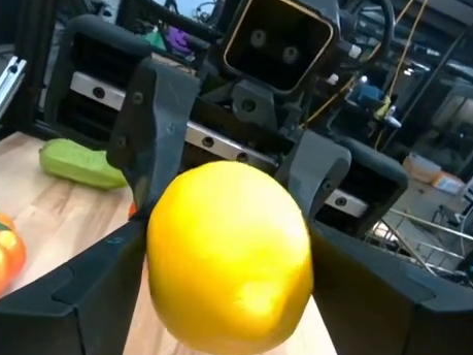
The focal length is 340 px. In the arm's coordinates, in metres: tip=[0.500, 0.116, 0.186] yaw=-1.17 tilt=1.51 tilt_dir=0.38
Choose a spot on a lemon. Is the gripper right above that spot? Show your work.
Lemon: pixel (231, 260)
Spot straight below the gripper: (231, 239)
Offset right in the picture ~ -0.006 m
Offset up in the picture ~ -0.025 m
Picture right, in the arm's axes = (cos(yaw), sin(yaw)) = (cos(-1.17), sin(-1.17)) = (0.390, -0.921)
Picture up, in the arm's axes = (-sin(yaw), cos(yaw)) = (0.921, 0.390)
Move = offset right * picture right + offset up * picture up = -0.006 * (0.390, -0.921) + (-0.025) * (0.921, 0.390) = (-0.025, -0.004) m
New position = tip + move = (0.500, 0.116) + (-0.025, -0.004) = (0.475, 0.112) m
Length of the move = sqrt((-0.025)**2 + (-0.004)**2) = 0.025 m
Lined up (within 0.02 m)? 0.025 >= 0.02, so no
